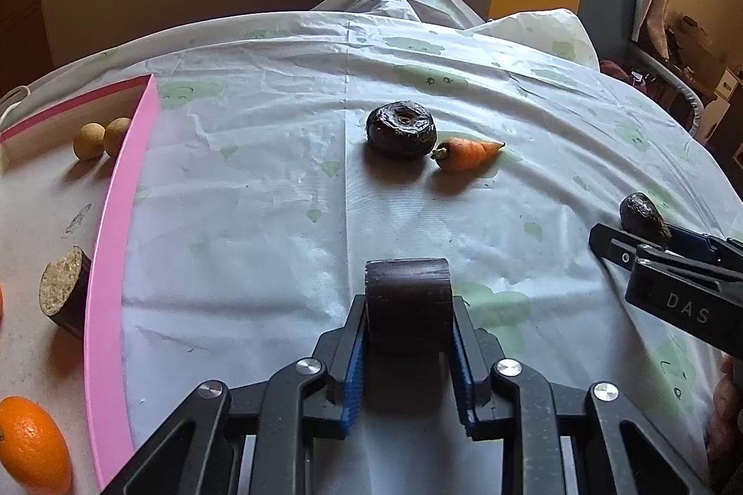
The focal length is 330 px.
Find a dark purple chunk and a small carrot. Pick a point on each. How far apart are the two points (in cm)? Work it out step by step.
Dark purple chunk: pixel (407, 303), depth ≈ 9.8 cm
Small carrot: pixel (464, 154), depth ≈ 18.4 cm
Difference in the image plane ≈ 7.1 cm
Depth difference = 18.4 - 9.8 = 8.6 cm
Straight-line distance = √(difference in the image plane² + depth difference²) = √(7.1² + 8.6²) = 11.2 cm
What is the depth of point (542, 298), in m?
0.14
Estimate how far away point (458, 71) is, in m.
0.29
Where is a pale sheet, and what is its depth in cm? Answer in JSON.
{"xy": [307, 144], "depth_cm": 19.0}
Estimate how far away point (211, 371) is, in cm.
9.6
